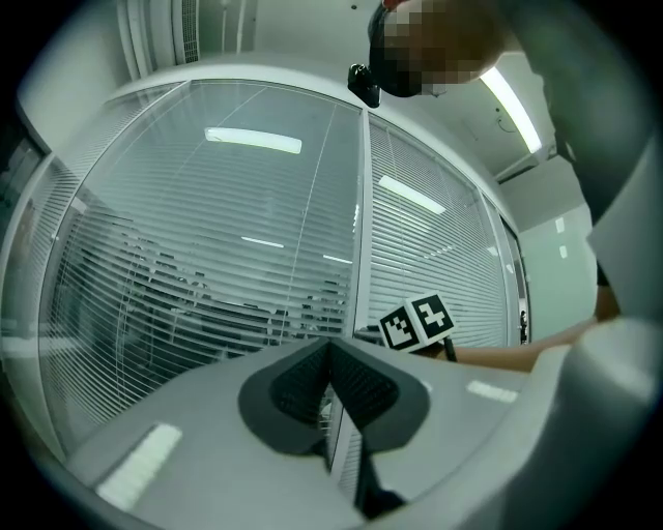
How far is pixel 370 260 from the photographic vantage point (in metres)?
0.402

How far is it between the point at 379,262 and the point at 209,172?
21.50 inches

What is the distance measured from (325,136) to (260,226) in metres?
0.467

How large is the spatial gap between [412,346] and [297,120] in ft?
2.610

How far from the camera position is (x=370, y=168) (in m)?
0.500

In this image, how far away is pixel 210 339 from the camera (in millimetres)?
260

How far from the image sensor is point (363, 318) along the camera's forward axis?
35.3 cm

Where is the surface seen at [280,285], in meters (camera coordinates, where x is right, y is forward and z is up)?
(-0.114, 0.337, -0.046)

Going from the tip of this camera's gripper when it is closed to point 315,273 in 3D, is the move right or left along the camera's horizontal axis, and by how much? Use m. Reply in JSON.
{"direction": "left", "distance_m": 0.046}

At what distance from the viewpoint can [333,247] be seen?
40.1 cm

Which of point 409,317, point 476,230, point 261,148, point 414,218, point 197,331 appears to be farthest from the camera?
point 476,230

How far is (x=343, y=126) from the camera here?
1.857 feet

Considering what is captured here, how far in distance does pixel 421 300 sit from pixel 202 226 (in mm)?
464

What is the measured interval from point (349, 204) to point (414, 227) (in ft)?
0.836

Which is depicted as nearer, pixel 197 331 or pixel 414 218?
pixel 197 331

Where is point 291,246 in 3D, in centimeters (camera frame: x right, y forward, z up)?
(-9.5, 36.8, 4.2)

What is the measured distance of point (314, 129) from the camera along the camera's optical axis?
1.658 feet

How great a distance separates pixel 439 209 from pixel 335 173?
19.49 inches

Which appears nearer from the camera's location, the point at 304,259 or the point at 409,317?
the point at 409,317

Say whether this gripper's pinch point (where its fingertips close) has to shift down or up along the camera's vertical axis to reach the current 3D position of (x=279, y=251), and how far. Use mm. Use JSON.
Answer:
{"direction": "up", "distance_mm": 85}

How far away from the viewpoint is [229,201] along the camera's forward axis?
340mm

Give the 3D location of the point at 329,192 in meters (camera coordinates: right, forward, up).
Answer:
(-0.004, 0.444, 0.218)

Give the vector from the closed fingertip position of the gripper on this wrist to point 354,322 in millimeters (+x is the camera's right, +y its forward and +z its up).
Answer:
(47, 241, -83)

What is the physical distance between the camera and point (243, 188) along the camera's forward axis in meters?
0.361

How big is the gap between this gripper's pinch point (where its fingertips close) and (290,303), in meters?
0.247

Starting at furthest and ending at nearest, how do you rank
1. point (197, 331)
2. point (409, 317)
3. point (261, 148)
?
point (261, 148)
point (197, 331)
point (409, 317)

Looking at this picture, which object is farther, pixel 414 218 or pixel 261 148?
pixel 414 218
